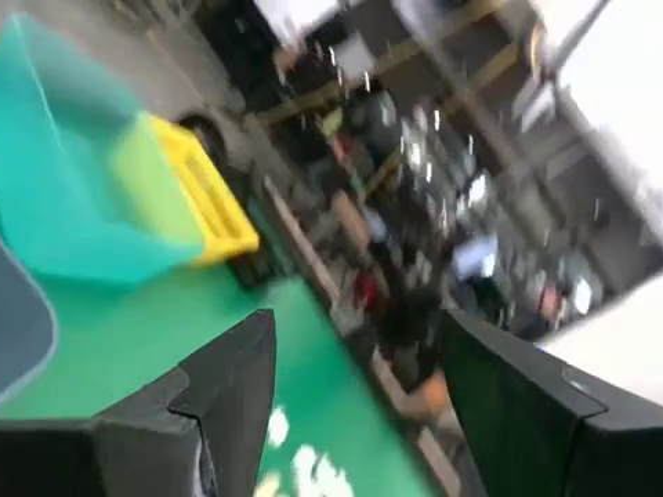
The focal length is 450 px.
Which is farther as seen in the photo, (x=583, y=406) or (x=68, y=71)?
(x=68, y=71)

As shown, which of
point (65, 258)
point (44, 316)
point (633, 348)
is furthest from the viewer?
point (633, 348)

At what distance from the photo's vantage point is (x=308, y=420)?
507mm

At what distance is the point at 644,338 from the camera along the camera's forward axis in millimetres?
2870

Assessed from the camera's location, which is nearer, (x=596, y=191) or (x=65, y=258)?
(x=65, y=258)

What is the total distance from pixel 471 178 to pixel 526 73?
79.5 cm

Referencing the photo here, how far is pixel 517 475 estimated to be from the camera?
7.3cm

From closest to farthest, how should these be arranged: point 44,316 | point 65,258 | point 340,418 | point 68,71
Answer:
point 44,316, point 65,258, point 68,71, point 340,418

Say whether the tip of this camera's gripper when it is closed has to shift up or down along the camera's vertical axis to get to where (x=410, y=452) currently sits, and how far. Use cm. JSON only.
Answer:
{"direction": "down", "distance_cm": 33.1}

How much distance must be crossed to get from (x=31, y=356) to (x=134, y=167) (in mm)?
250

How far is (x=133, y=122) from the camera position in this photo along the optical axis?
1.367ft

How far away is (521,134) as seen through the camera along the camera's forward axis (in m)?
3.090

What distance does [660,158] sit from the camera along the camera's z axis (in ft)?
8.750

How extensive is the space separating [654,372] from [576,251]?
0.864 m

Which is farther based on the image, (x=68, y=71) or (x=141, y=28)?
(x=141, y=28)

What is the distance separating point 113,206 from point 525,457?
1.361 ft

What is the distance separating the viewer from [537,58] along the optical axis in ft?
9.844

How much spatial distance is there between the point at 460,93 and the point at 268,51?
1454 mm

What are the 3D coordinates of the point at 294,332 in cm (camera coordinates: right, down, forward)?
(-5.2, 11.7, 62.7)

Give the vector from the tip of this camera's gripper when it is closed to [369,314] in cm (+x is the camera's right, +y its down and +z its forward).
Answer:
(5.9, 9.5, 68.0)

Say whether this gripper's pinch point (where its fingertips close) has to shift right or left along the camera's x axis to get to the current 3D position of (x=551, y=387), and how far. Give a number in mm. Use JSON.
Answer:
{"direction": "right", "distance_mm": 27}

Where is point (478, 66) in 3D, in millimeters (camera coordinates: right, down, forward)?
(1012, -1255, 3124)

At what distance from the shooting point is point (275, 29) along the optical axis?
130.34 inches

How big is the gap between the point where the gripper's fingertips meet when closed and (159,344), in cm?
30.1

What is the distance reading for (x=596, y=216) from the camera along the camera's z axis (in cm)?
300.2

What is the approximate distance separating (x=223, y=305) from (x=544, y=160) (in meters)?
3.079

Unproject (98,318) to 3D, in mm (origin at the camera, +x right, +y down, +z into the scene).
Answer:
(-171, 51, 321)
